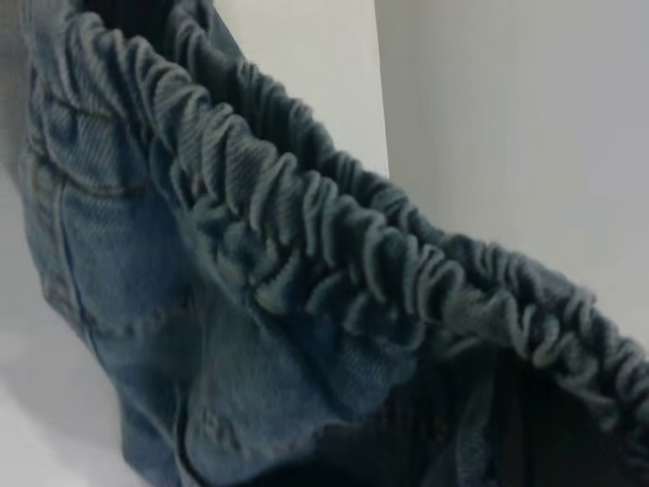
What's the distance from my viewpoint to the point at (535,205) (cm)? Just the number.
63.2
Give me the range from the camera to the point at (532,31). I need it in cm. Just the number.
51.4
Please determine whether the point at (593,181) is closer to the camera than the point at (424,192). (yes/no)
Yes.
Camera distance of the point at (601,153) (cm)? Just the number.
55.1
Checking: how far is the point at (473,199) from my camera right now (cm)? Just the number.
67.5
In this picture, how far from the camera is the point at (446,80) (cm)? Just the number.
59.3
